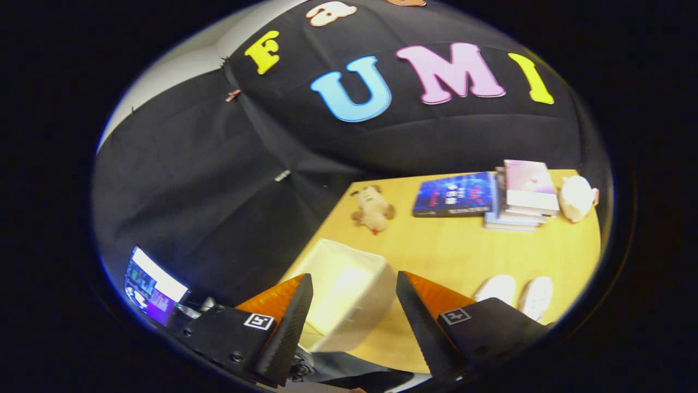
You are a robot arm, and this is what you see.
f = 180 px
range to the white storage box at (349, 289)	455 mm
measured depth of the blue book at (453, 195)	501 mm
estimated depth of the worktop at (447, 245)	432 mm
the white storage box at (349, 289)–the small plush toy at (373, 208) distance	322 mm
dist the point at (366, 123) to the worktop at (447, 245)	638 mm
more distant: the point at (238, 208) or the point at (402, 140)	the point at (238, 208)
sensor-to-small plush toy at (373, 208) distance	623 mm
camera-to-point at (255, 183) distance	923 mm
